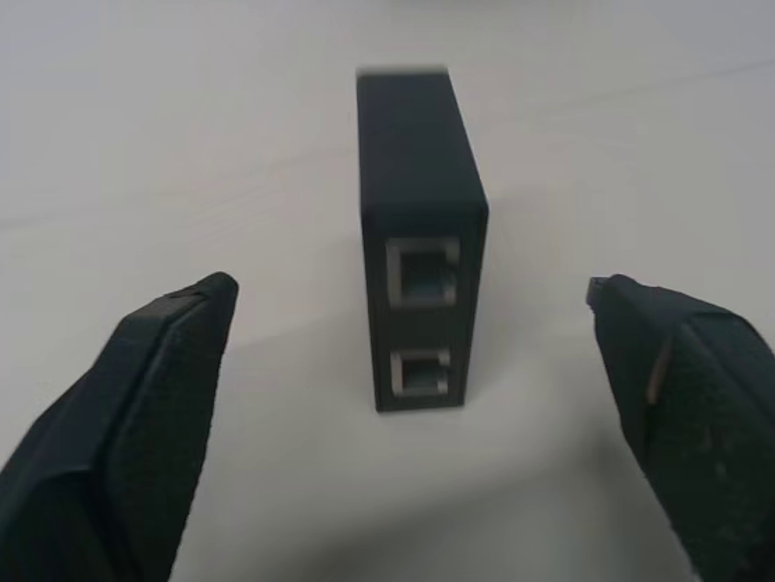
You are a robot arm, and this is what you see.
What is the real-world size of the small black box at pixel x=417, y=190 at its longest? Answer in m. Tell me briefly.
My estimate is 0.07 metres.
Looking at the small black box at pixel x=417, y=190, how wide is it? Answer in m. Tell me briefly.
0.02 metres wide.
Along the viewing direction, how far away is the small black box at pixel x=417, y=190? Answer in m. Tell me briefly.
About 0.09 metres from the camera.
